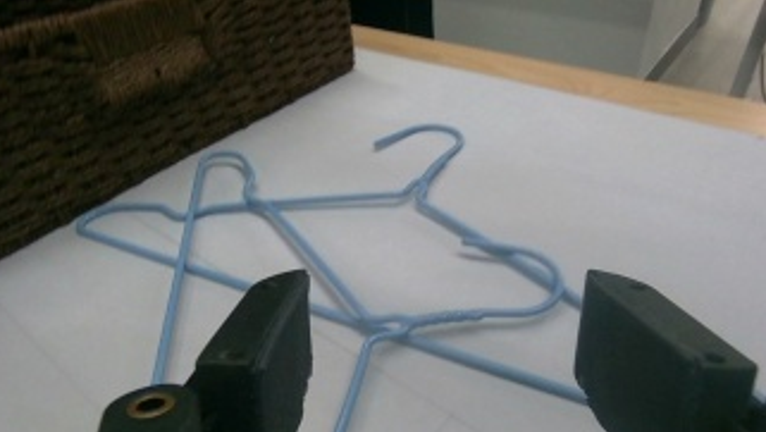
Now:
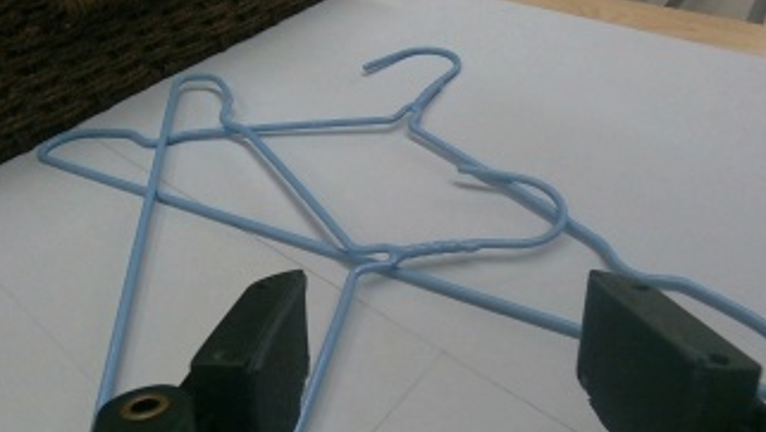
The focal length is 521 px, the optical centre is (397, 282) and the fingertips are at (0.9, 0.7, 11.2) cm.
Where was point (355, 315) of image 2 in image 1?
[371, 380]
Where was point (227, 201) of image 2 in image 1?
[251, 272]
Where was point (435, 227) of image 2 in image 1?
[442, 298]
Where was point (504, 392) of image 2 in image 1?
out of view
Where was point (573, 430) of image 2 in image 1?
out of view
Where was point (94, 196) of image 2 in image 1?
[128, 267]
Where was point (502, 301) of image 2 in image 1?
[505, 367]
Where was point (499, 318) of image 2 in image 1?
[503, 383]
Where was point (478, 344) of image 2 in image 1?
[484, 408]
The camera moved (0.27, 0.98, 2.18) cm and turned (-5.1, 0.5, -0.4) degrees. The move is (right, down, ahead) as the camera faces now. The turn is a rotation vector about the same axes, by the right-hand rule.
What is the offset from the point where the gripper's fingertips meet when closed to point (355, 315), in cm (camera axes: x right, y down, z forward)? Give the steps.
In image 1: (371, 380)
Lens distortion: small, but there's too little parallax to triangulate reliably
Depth ≈ 21.4 cm
Right of the camera = (x - centre x) × depth / focal length = (355 - 397) × 21.4 / 521 = -1.7 cm
Down from the camera = (y - centre y) × depth / focal length = (315 - 282) × 21.4 / 521 = 1.4 cm
Offset = (right, down, depth) - fingertips = (-1.7, 1.4, 21.4) - (0.9, 0.7, 11.2) = (-2.6, 0.7, 10.2) cm
Between the fingers? no
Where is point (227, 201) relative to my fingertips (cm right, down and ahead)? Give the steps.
In image 1: (251, 272)
Lens distortion: small
Corrected for the turn = (251, 272) rotated by (5.1, -0.5, 0.4) degrees = (245, 224)
Disparity in y = 224 - 201 = 23 px
Pixels from centre = 224 - 282 = -58 px
Depth = (focal length × move down - pixels from centre × move ahead) / disparity = (521 × 0.98 - (-58) × 2.18) / 23 = (510.58 - (-126.44)) / 23 = 637.02 / 23 = 27.7 cm
Right of the camera = (x - centre x) × depth / focal length = (227 - 397) × 27.7 / 521 = -9.0 cm
Down from the camera = (y - centre y) × depth / focal length = (201 - 282) × 27.7 / 521 = -4.3 cm
Offset = (right, down, depth) - fingertips = (-9.0, -4.3, 27.7) - (0.9, 0.7, 11.2) = (-9.9, -5.0, 16.5) cm
Between the fingers? no
